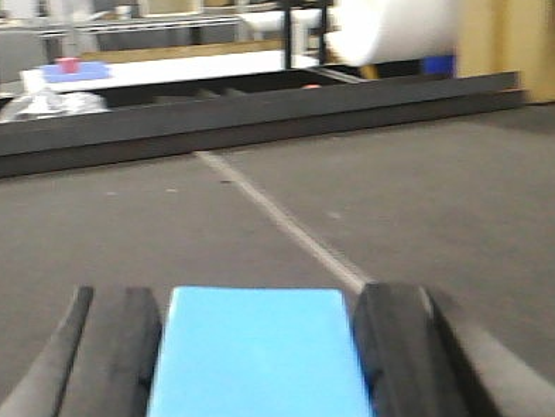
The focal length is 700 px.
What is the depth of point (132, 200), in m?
1.05
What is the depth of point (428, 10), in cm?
173.0
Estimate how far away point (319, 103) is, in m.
1.38
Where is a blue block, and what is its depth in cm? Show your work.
Location: (259, 380)
Endpoints: (150, 397), (369, 397)
Size in pixels = 369 − 150 = 219 px
True size ≈ 2.8 cm
Distance = focal length × true size ÷ size in pixels = 700 × 2.8 ÷ 219 = 8.9 cm
